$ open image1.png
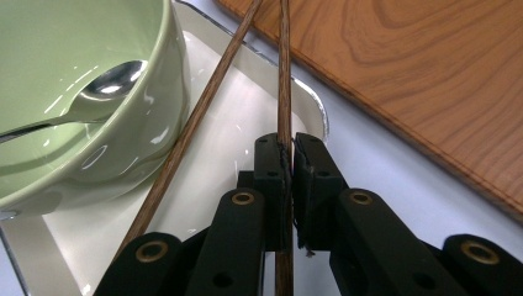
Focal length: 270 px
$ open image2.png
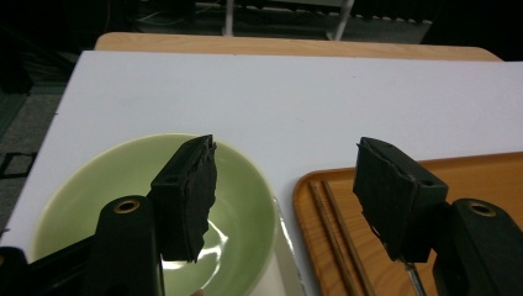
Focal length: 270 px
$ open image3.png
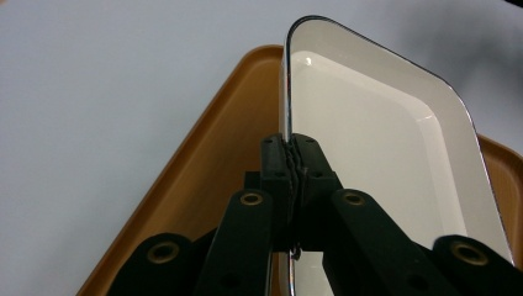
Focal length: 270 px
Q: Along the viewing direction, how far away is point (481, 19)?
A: 306 mm, roughly.
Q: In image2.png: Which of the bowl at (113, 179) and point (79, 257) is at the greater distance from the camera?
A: Farther: the bowl at (113, 179)
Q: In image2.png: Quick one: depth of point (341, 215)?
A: Point (341, 215) sits about 231 mm away.
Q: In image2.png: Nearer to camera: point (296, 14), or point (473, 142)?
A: Should be point (473, 142).
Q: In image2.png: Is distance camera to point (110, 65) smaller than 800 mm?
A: Yes.
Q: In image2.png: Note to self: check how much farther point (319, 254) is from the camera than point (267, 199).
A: Just about 45 mm.
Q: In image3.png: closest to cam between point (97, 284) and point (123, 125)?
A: Point (97, 284) is in front.
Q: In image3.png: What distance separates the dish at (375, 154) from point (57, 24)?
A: approx 303 mm
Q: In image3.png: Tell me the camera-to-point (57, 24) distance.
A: Looks like 250 mm.
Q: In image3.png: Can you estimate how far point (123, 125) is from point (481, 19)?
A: Around 397 mm.
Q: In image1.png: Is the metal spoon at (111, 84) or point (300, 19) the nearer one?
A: The nearer one is the metal spoon at (111, 84).
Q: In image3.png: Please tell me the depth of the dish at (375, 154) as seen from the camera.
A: Looks like 180 mm.
